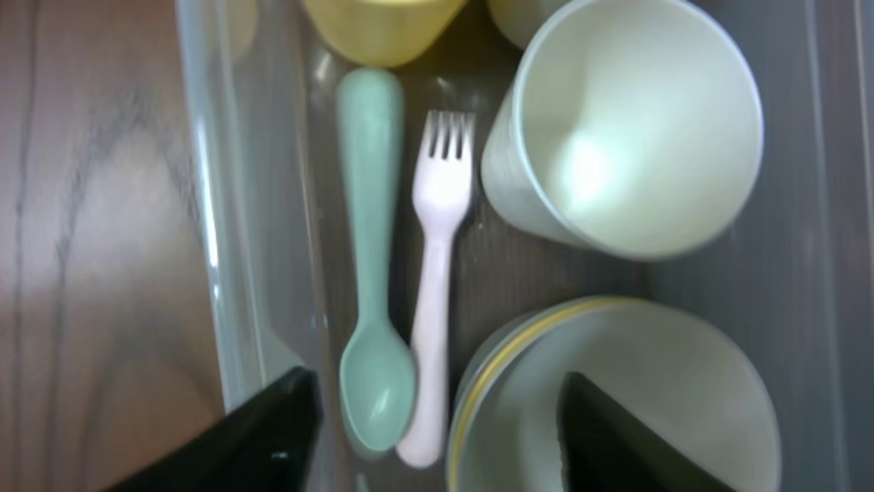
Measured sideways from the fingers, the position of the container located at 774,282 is 18.2 cm right.
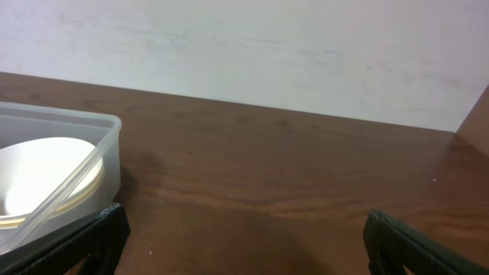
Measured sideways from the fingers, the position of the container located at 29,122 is 25.1 cm left.
